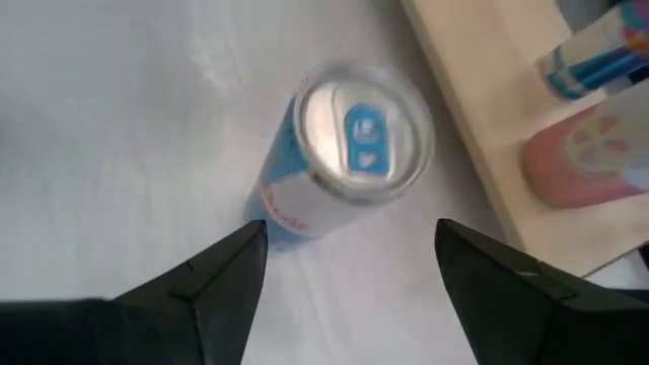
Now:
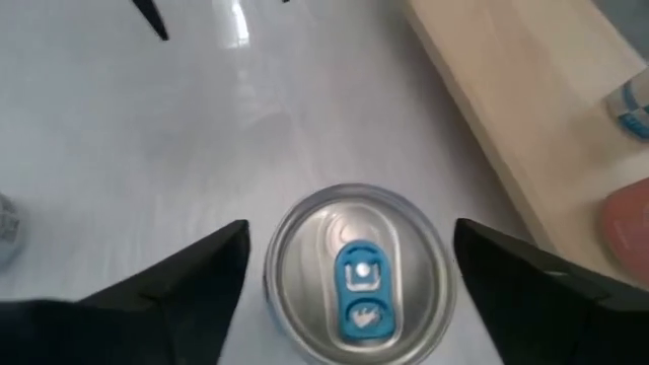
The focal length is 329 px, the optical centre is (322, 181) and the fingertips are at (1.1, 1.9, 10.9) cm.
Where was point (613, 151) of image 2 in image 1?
[540, 106]
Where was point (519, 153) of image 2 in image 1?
[470, 96]
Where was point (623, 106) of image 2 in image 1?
[552, 66]
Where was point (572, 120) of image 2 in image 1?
[513, 74]
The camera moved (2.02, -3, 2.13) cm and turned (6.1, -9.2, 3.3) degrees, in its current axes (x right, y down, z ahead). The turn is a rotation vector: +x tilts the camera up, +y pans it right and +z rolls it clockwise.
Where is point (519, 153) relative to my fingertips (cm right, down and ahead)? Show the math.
Match in image 1: (470, 96)
Lens distortion: small
Corrected for the turn = (470, 96) rotated by (-6.1, 9.2, -3.3) degrees = (530, 116)
Shift in y = 116 − 153 = -37 px
Pixels from centre = 116 − 181 = -65 px
Depth = (focal length × move down − pixels from centre × move ahead) ÷ shift = (329 × (-3) − (-65) × 2.13) ÷ (-37) = (-987 − (-138.45)) ÷ (-37) = -848.55 ÷ (-37) = 22.9 cm
Right of the camera ≈ 13.9 cm
Down from the camera ≈ -2.0 cm
From the fingertips = (right, down, depth) − fingertips = (13.9, -2.0, 22.9) − (1.1, 1.9, 10.9) = (12.8, -3.9, 12.0) cm
Between the fingers? no
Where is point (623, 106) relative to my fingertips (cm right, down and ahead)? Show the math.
Match in image 1: (552, 66)
Lens distortion: small
Corrected for the turn = (552, 66) rotated by (-6.1, 9.2, -3.3) degrees = (623, 76)
Shift in y = 76 − 106 = -30 px
Pixels from centre = 76 − 181 = -105 px
Depth = (focal length × move down − pixels from centre × move ahead) ÷ shift = (329 × (-3) − (-105) × 2.13) ÷ (-30) = (-987 − (-223.65)) ÷ (-30) = -763.35 ÷ (-30) = 25.4 cm
Right of the camera ≈ 23.5 cm
Down from the camera ≈ -5.8 cm
From the fingertips = (right, down, depth) − fingertips = (23.5, -5.8, 25.4) − (1.1, 1.9, 10.9) = (22.4, -7.7, 14.5) cm
Between the fingers? no
